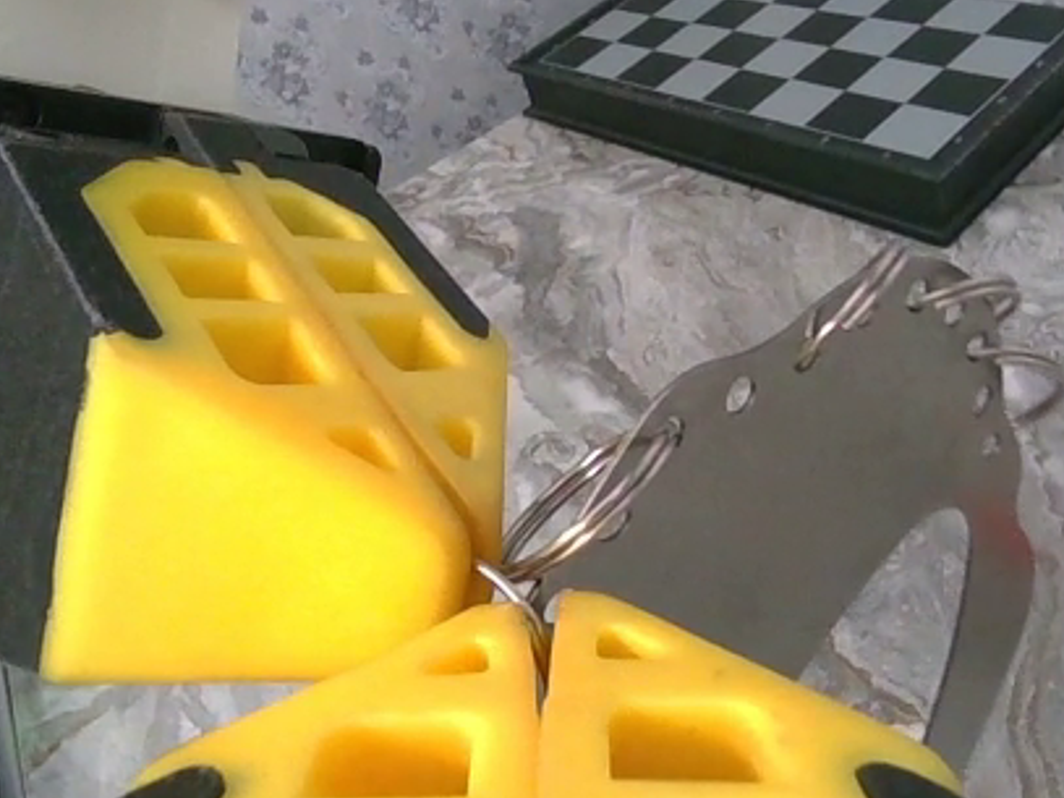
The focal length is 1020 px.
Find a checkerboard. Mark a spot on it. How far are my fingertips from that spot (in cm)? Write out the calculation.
Where the fingertips would meet: pixel (537, 655), depth ~ 9.3 cm
Checkerboard: pixel (879, 103), depth ~ 57.7 cm
Forward = object depth - fingertip depth = 57.7 - 9.3 = 48.4 cm
Right of the fingertips ~ 19.9 cm
Down from the fingertips ~ -12.9 cm
Total distance = sqrt(forward**2 + right**2 + down**2) = sqrt(48.4**2 + 19.9**2 + (-12.9)**2) = 53.9 cm
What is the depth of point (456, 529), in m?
0.09
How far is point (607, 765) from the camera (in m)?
0.07
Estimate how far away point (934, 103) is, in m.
0.56
